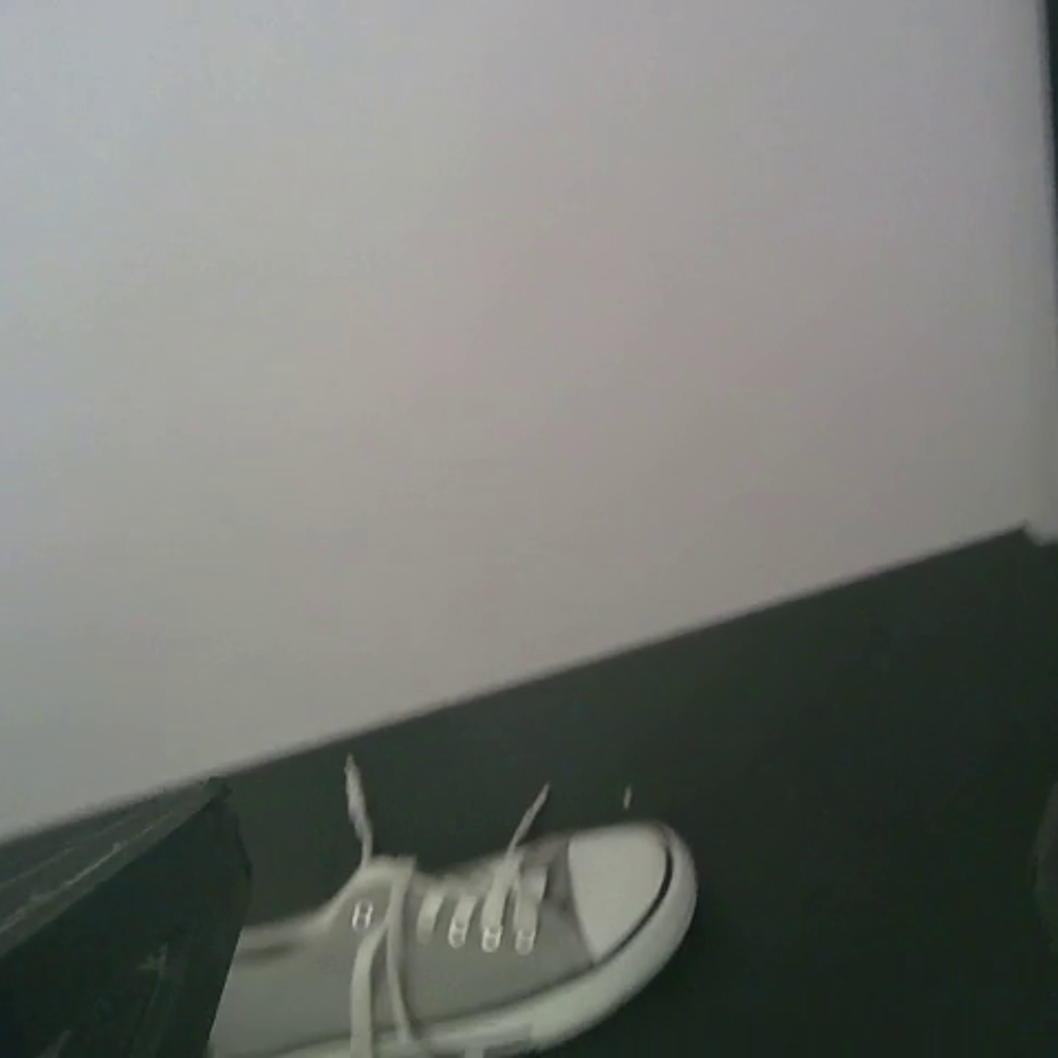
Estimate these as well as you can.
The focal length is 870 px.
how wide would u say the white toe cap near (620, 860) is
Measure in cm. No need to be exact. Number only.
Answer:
4
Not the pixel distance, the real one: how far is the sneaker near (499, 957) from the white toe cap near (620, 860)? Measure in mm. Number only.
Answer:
71
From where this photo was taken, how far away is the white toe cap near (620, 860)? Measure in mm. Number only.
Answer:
421
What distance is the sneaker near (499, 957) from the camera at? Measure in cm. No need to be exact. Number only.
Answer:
39
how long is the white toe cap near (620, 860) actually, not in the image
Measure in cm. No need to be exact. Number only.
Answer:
6
